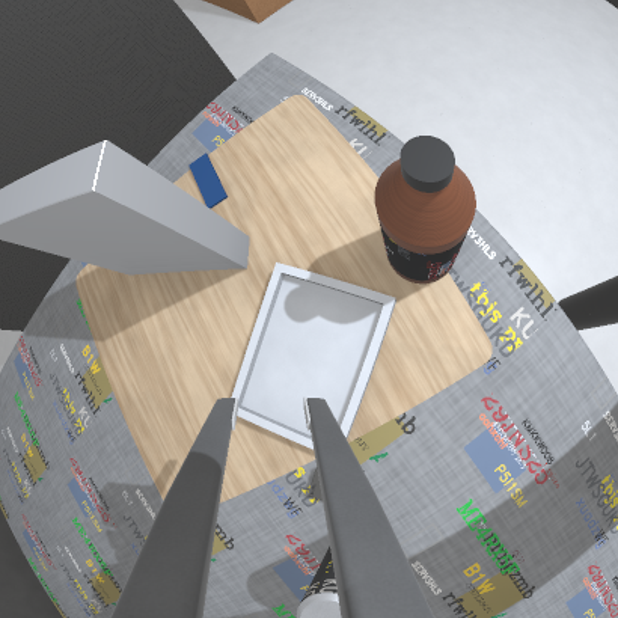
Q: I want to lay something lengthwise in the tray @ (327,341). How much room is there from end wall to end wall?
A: 14cm
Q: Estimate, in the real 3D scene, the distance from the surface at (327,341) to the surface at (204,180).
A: 25cm
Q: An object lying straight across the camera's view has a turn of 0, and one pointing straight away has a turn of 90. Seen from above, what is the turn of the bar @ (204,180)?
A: 64°
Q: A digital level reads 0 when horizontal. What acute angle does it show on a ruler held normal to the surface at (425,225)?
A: 32°
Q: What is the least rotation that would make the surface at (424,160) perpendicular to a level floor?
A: 90°
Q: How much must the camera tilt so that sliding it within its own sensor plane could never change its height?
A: 17°
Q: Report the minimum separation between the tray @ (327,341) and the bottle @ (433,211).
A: 2cm
